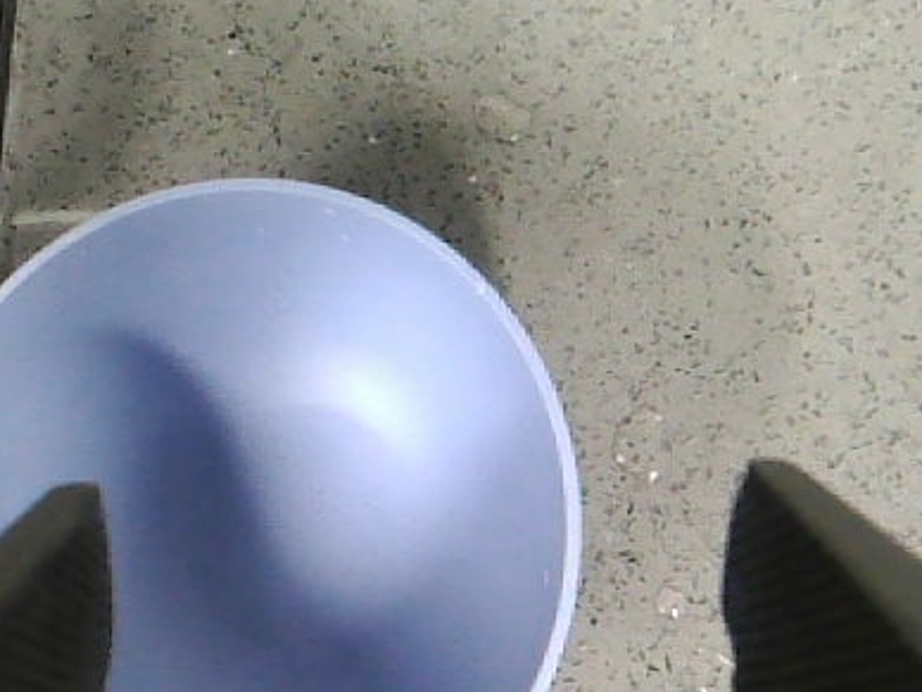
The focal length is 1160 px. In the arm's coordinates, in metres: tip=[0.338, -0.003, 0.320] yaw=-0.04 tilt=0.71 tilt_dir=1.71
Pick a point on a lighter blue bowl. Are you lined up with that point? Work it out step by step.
Lighter blue bowl: at (312, 414)
Spot straight below the gripper: (531, 603)
Gap right in the picture ≈ -0.060 m
Gap up in the picture ≈ 0.053 m
Picture right, in the arm's axes = (cos(yaw), sin(yaw)) = (cos(-0.04), sin(-0.04)) = (0.999, -0.040)
Picture up, in the arm's axes = (-sin(yaw), cos(yaw)) = (0.040, 0.999)
Move = gap right × picture right + gap up × picture up = -0.060 × (0.999, -0.040) + 0.053 × (0.040, 0.999) = (-0.058, 0.055) m
New position = tip + move = (0.338, -0.003) + (-0.058, 0.055) = (0.280, 0.052) m
Distance to move = √((-0.058)² + 0.055²) = 0.080 m
Lined up (within 0.02 m)? 0.080 ≥ 0.02, so no
